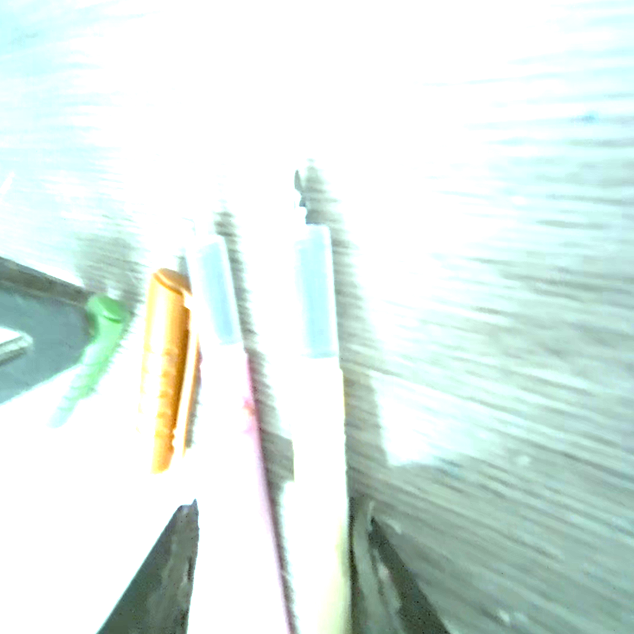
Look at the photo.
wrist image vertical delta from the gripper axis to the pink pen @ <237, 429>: Up by 0.013 m.
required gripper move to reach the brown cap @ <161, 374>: Left by 0.032 m, up by 0.017 m and forward by 0.032 m.
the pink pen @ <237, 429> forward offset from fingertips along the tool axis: 0.015 m.
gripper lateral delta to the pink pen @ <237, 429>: Left by 0.009 m.
